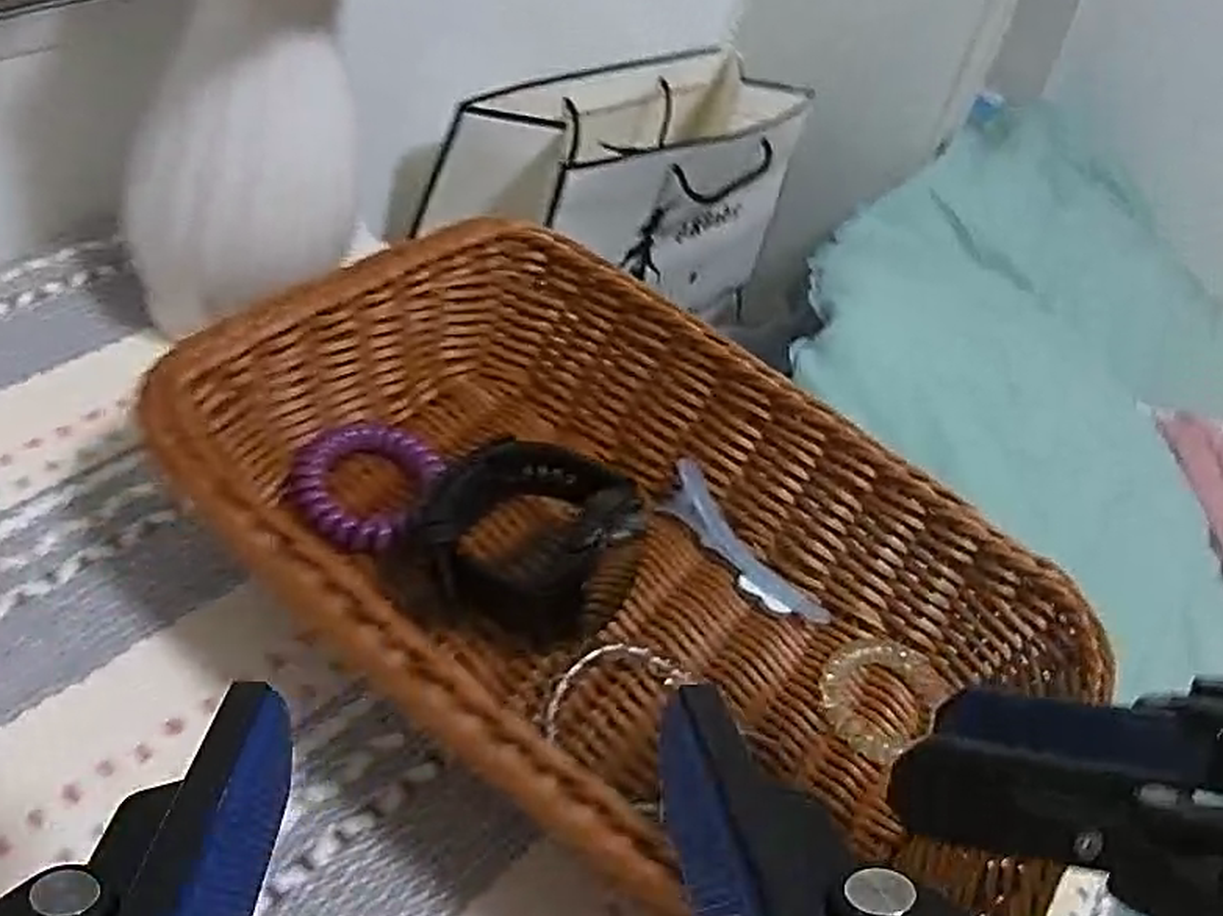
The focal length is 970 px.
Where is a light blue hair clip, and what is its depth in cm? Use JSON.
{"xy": [740, 558], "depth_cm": 32.9}
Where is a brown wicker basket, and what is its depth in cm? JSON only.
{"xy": [865, 465], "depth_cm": 31.9}
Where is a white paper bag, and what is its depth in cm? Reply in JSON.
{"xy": [646, 199], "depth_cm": 56.5}
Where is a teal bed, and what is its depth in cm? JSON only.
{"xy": [1022, 355], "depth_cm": 58.2}
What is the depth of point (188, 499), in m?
0.246
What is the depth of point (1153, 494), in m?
0.530
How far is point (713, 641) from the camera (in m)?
0.304
